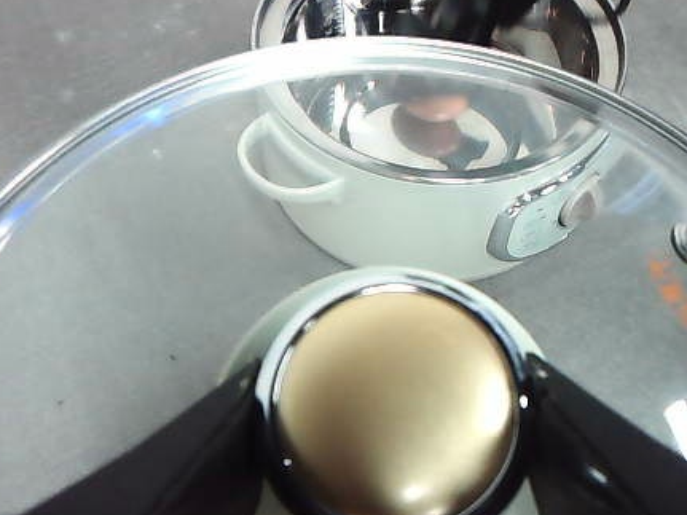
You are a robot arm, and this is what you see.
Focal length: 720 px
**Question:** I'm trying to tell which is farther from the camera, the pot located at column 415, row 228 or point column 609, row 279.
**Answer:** point column 609, row 279

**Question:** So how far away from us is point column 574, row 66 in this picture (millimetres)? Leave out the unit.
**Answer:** 489

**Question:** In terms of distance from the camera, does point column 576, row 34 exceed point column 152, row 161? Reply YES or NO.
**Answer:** NO

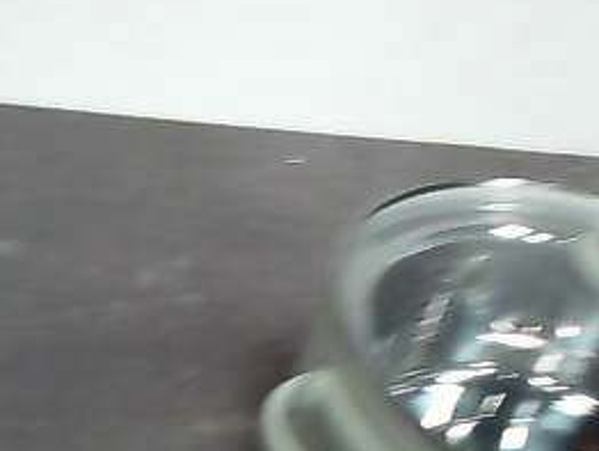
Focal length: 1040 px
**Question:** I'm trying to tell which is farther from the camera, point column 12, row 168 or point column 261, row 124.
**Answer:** point column 261, row 124

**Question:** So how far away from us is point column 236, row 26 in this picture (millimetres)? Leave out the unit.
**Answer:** 794

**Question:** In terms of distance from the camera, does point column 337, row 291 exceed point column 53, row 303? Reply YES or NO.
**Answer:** NO

